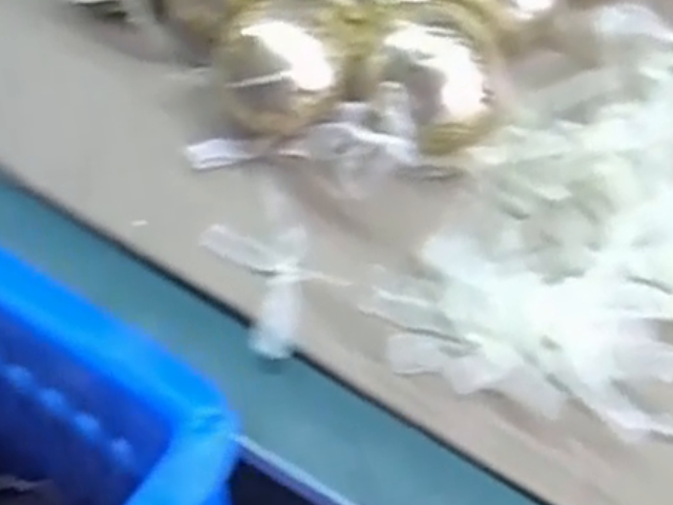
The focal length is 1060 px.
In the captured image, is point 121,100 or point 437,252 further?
point 121,100

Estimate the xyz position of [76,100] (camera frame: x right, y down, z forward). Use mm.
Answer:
(-113, -66, 459)

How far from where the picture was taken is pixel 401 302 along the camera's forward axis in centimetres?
39.4

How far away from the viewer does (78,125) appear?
45.6 cm

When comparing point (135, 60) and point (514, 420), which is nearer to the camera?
point (514, 420)

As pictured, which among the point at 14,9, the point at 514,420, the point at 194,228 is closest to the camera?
the point at 514,420

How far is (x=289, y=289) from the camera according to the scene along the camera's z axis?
0.40m

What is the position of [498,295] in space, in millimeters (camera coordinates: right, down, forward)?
(59, 16, 390)

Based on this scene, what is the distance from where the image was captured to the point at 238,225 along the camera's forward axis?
42.0cm

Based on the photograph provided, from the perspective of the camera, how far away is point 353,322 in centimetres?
39.3

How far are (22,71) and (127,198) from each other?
3.24 inches

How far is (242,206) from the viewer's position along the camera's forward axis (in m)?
0.42

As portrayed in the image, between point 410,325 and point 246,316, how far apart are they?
0.06 meters

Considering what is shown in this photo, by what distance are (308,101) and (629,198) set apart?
0.13 metres

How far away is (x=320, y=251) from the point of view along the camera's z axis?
0.41m

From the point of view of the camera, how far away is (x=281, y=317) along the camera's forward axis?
1.303ft

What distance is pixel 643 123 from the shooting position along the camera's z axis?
423 mm

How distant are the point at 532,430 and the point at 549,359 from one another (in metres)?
0.03

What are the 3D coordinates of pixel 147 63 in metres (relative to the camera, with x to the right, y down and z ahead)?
(-0.082, -0.082, 0.458)

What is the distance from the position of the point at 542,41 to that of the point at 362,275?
0.14m

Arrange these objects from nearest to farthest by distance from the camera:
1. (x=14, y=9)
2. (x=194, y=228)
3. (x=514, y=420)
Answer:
(x=514, y=420)
(x=194, y=228)
(x=14, y=9)

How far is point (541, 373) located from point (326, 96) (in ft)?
0.44

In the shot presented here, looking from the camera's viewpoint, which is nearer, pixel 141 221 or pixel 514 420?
pixel 514 420
